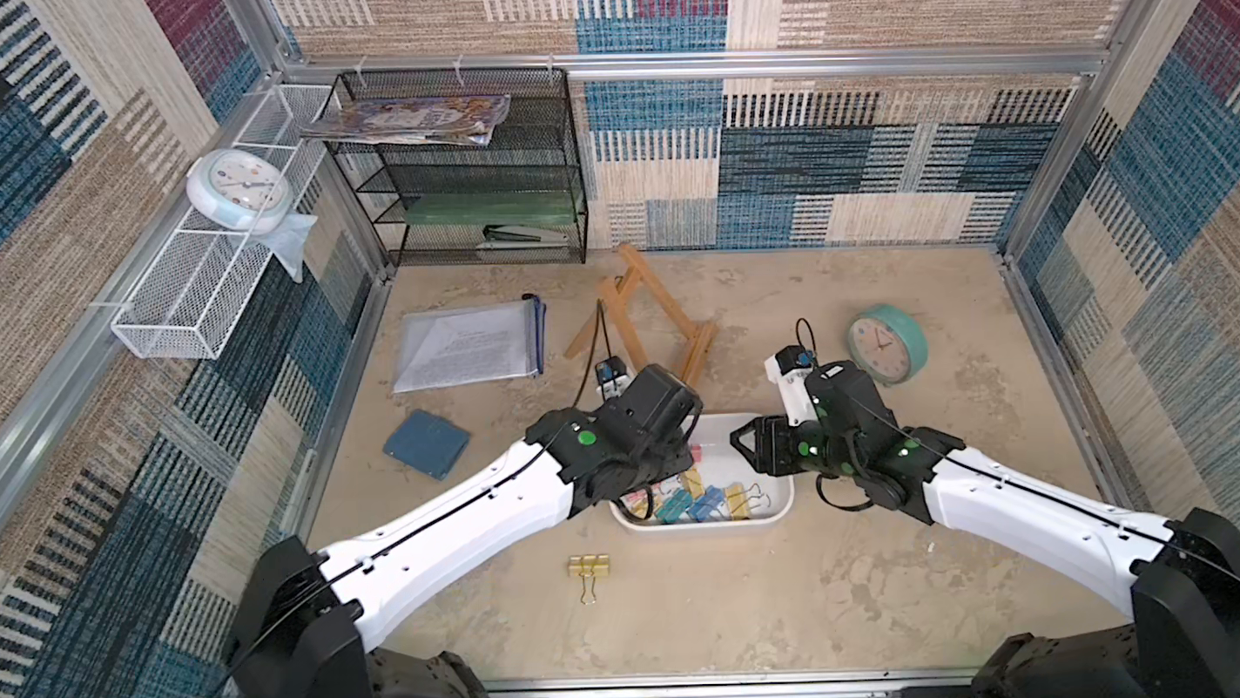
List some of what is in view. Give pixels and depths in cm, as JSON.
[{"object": "clear zip document pouch", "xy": [504, 340], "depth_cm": 108.9}, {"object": "black wire mesh shelf", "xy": [502, 199], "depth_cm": 115.1}, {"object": "green folder on shelf", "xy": [525, 209], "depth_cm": 98.5}, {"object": "magazine on shelf top", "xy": [400, 119], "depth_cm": 89.1}, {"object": "blue square cloth pad", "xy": [432, 444], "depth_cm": 98.0}]
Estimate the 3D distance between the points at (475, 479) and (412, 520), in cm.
5.5
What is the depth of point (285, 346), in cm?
96.7
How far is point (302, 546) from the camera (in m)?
0.440
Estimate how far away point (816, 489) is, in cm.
74.8
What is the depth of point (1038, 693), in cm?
61.3
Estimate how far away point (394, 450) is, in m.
0.971
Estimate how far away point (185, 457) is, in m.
0.771
